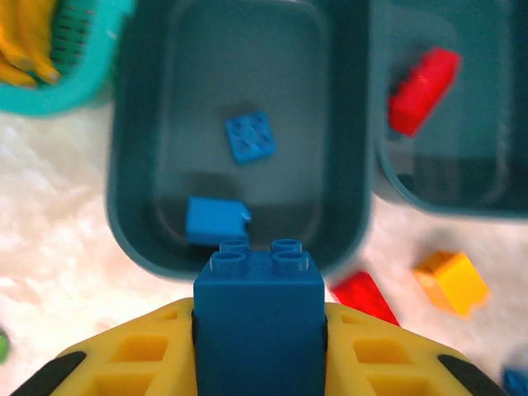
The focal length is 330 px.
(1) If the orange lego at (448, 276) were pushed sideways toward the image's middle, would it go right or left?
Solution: left
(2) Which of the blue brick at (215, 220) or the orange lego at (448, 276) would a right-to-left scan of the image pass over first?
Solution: the orange lego
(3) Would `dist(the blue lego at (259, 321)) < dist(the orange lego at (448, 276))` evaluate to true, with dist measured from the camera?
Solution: yes
